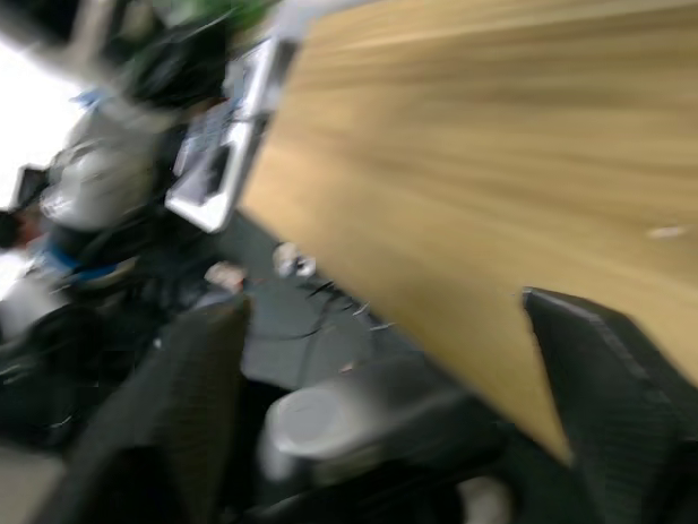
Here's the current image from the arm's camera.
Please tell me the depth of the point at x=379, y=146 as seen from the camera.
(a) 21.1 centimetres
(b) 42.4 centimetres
b
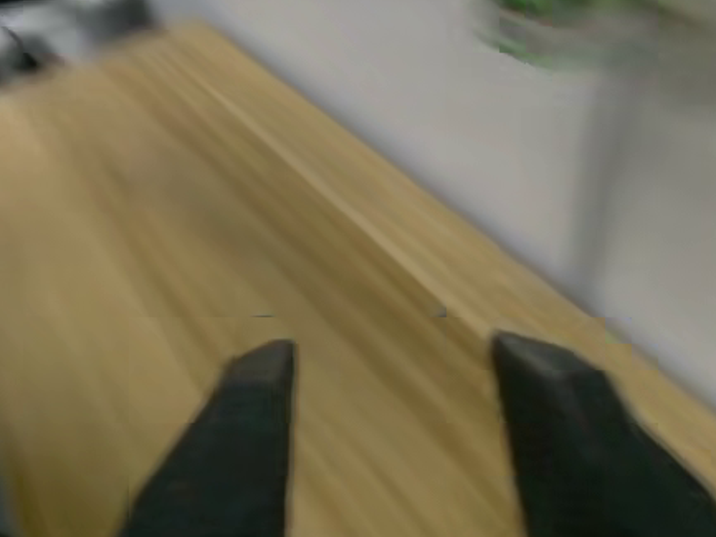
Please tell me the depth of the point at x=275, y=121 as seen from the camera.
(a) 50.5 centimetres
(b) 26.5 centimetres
a
